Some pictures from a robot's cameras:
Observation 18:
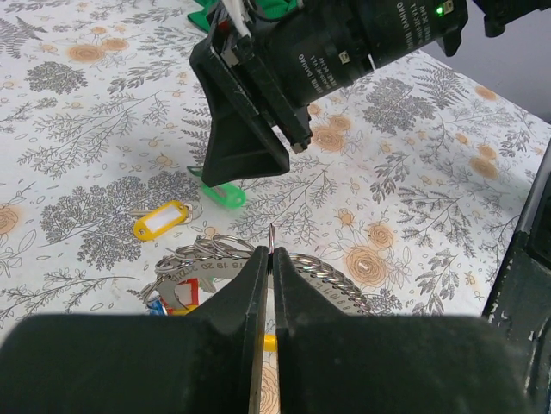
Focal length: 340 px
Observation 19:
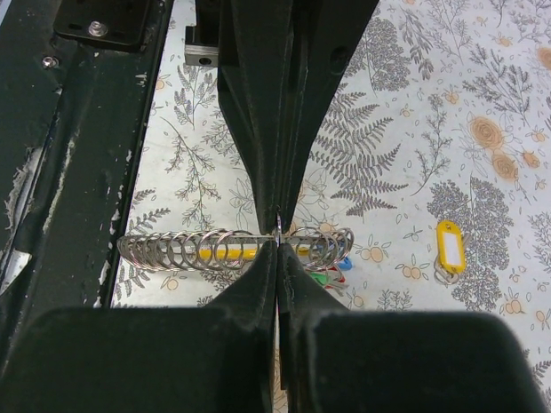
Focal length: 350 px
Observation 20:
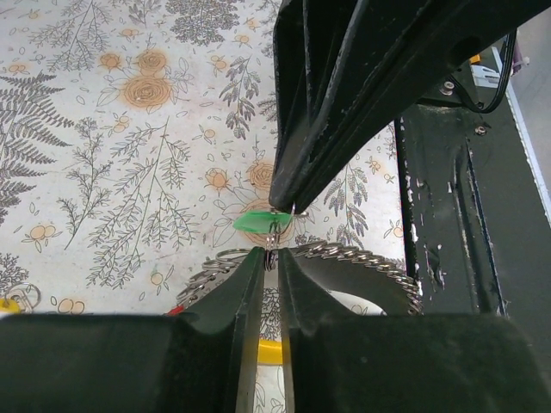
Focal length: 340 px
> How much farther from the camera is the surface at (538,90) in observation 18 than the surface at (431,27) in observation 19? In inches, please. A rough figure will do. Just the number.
8
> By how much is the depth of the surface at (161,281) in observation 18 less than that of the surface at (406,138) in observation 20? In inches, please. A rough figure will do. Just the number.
6
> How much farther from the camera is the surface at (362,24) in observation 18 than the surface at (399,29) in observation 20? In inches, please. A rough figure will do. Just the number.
4
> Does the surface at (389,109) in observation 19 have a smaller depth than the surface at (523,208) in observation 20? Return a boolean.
False
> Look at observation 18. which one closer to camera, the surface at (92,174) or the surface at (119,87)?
surface at (92,174)
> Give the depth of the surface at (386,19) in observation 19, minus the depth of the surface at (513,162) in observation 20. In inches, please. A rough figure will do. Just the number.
4
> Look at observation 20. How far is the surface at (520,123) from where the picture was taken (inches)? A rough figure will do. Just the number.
13
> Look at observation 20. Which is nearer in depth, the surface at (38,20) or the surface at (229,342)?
surface at (229,342)
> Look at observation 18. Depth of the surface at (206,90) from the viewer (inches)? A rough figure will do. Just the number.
8
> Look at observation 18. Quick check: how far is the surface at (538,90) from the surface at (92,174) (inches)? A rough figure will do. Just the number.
29
